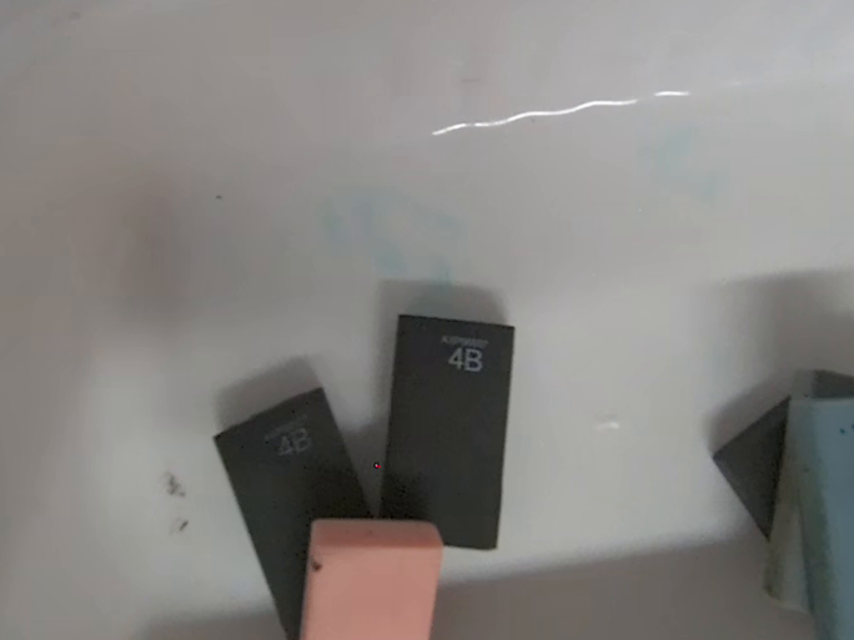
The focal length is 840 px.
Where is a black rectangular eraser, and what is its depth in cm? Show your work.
Location: (452, 361)
Endpoints: (389, 427), (505, 437)
Span in the image = √((505 − 389)² + (437 − 427)²) = 116 px
Actual span ≈ 2.4 cm
Distance = focal length × actual span / span in the image = 840 × 2.4 / 116 = 17.4 cm
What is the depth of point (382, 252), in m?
0.190
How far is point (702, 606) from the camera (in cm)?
18.3
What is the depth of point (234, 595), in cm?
18.3
